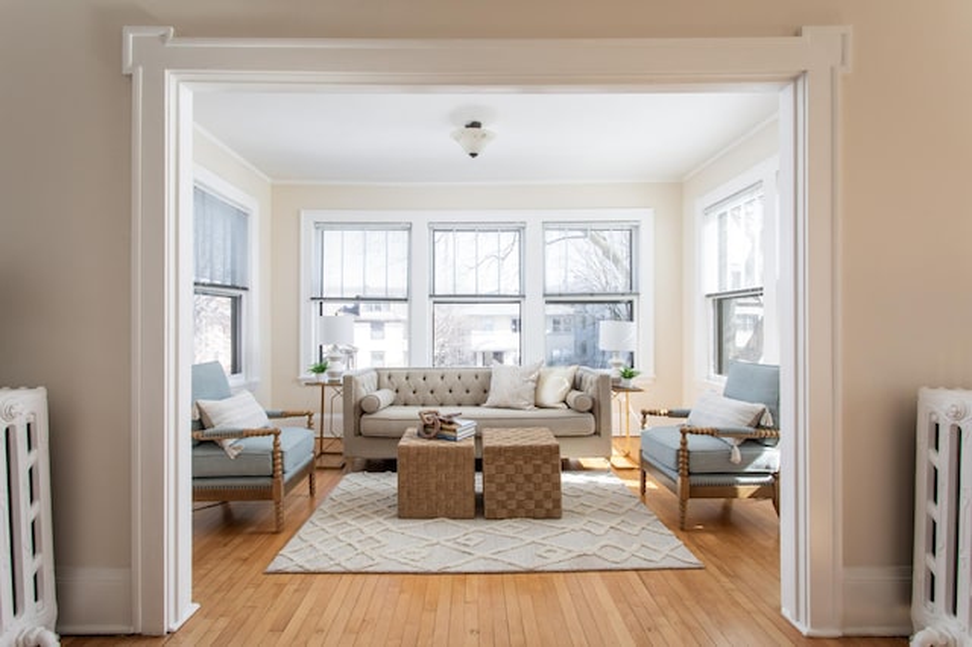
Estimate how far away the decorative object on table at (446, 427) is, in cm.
368.0
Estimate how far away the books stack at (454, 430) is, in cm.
365.2
